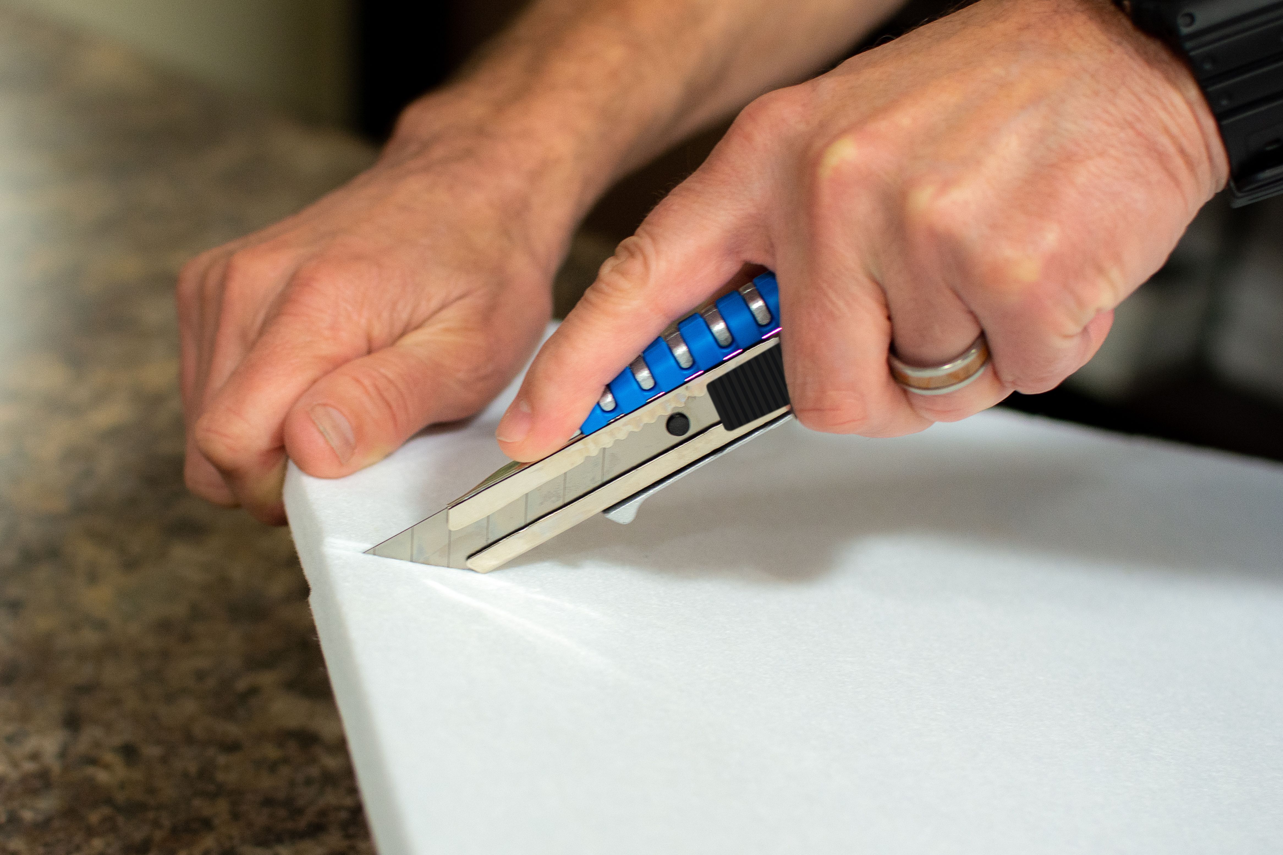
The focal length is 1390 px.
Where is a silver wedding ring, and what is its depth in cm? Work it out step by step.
Pixel: (943, 372)
Edge pixels: (896, 381), (988, 360)
Apparent span = √((988 − 896)² + (381 − 360)²) = 94 px
True span ≈ 2.1 cm
Depth = focal length × true span ÷ apparent span = 1390 × 2.1 ÷ 94 = 31.1 cm
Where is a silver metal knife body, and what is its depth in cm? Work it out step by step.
Pixel: (610, 459)
Edge pixels: (367, 551), (779, 363)
Apparent span = √((779 − 367)² + (551 − 363)²) = 453 px
True span ≈ 10.2 cm
Depth = focal length × true span ÷ apparent span = 1390 × 10.2 ÷ 453 = 31.3 cm
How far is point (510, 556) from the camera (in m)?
0.317
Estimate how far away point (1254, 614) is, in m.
0.359
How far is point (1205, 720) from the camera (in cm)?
31.3
